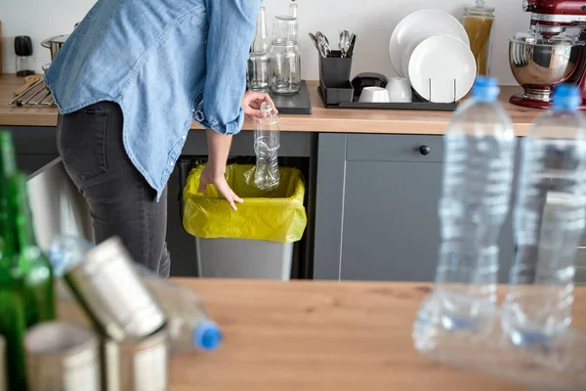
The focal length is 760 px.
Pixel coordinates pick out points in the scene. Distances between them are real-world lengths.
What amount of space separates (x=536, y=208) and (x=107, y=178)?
953mm

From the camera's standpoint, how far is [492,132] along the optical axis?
3.48 feet

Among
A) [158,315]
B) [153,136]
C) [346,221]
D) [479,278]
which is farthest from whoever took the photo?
[346,221]

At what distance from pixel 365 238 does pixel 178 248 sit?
747mm

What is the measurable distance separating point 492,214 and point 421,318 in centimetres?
18

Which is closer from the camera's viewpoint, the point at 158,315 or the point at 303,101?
the point at 158,315

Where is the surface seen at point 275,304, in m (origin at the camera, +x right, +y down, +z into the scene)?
(-0.02, 0.15, 1.06)

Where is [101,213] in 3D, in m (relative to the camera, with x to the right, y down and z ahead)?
(-0.43, 0.04, 1.69)

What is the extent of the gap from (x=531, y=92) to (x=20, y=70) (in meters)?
1.76

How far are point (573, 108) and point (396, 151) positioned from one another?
1343mm

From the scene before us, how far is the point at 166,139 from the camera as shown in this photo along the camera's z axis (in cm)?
169

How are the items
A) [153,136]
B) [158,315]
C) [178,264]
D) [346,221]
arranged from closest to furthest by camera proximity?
[158,315] → [153,136] → [346,221] → [178,264]

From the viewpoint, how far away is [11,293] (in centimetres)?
78

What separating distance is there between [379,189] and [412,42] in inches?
23.6

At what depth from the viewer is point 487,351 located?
93cm

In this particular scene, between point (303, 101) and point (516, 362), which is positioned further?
point (303, 101)

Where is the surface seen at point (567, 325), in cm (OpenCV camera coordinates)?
(36, 17, 101)

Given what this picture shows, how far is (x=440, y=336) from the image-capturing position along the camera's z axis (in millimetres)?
963

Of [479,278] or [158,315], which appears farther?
[479,278]

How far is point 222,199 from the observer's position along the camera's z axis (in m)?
2.26

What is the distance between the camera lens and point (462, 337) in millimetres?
956

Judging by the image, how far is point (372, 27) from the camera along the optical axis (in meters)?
2.75

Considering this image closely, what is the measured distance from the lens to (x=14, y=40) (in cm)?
271
